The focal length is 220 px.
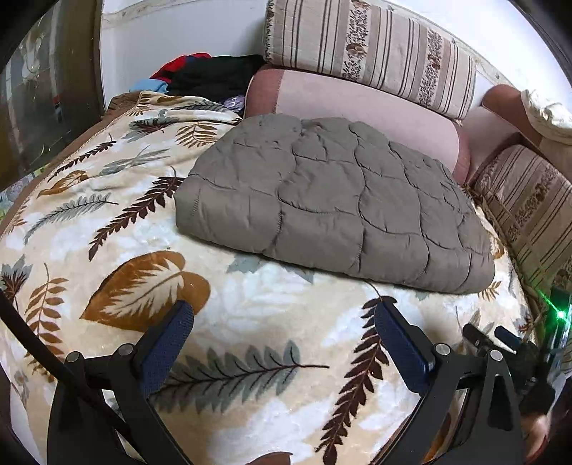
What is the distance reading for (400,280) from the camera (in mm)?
261

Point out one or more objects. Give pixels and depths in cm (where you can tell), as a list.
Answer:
- pink bolster (357, 111): 53.2 cm
- striped cushion (371, 46)
- grey quilted garment (332, 204): 24.5 cm
- leaf-patterned blanket (250, 322): 22.6 cm

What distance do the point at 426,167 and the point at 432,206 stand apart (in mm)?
141

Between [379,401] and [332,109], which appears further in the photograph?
[332,109]

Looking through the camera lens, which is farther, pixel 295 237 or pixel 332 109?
pixel 332 109

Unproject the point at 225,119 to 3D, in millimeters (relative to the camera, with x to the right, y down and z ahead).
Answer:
(-168, -338, 543)

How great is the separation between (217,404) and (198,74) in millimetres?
870

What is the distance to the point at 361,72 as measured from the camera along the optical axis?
490mm

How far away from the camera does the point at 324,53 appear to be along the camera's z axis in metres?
0.461

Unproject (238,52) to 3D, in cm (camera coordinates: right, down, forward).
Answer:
(-18.0, -73.3, 61.6)

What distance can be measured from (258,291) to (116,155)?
1.626 feet

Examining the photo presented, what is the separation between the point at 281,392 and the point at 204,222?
0.657 feet

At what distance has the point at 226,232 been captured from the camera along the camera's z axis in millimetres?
245

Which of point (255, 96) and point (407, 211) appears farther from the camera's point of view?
point (255, 96)

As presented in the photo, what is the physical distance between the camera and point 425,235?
0.815 ft

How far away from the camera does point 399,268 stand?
0.809ft

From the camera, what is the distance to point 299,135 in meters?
0.335

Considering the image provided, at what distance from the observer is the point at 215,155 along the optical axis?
276mm
